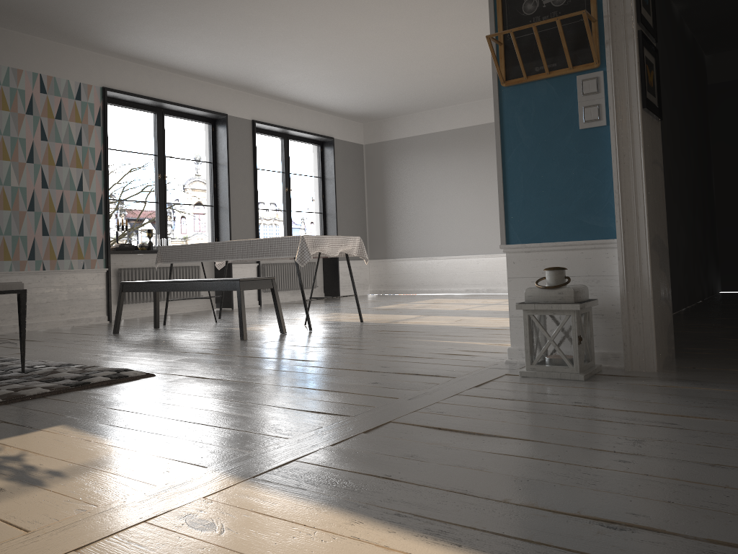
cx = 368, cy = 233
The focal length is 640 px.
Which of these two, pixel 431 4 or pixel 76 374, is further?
pixel 431 4

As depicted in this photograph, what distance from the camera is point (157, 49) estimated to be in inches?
279

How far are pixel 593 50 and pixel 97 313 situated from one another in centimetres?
589

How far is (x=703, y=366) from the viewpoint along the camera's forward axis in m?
2.91

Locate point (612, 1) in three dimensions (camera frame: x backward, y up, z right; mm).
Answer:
(-2930, 1063, 1121)

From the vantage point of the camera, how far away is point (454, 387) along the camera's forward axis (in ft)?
8.66

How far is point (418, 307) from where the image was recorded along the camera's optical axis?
291 inches

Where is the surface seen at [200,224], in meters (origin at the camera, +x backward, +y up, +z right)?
(-47.22, 0.64, -12.46)

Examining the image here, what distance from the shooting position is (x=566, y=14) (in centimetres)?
291

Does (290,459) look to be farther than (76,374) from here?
No

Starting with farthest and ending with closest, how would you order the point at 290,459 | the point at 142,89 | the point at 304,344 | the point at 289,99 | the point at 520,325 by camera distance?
the point at 289,99 → the point at 142,89 → the point at 304,344 → the point at 520,325 → the point at 290,459

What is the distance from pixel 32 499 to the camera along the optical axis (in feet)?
4.98

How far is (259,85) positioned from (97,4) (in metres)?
2.96

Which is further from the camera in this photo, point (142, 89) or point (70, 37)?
point (142, 89)

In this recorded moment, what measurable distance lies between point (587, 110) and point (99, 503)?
2560 millimetres

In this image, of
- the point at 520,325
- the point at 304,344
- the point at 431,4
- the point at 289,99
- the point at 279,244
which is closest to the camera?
the point at 520,325

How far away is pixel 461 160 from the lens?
10102 millimetres

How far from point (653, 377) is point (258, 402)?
1.64 meters

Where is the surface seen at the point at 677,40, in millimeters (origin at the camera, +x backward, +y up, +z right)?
(-6410, 1942, 3097)

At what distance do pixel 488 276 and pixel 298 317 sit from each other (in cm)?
404

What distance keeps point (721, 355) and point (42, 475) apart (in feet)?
9.93

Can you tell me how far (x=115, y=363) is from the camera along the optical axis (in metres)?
3.78

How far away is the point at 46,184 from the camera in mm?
6562
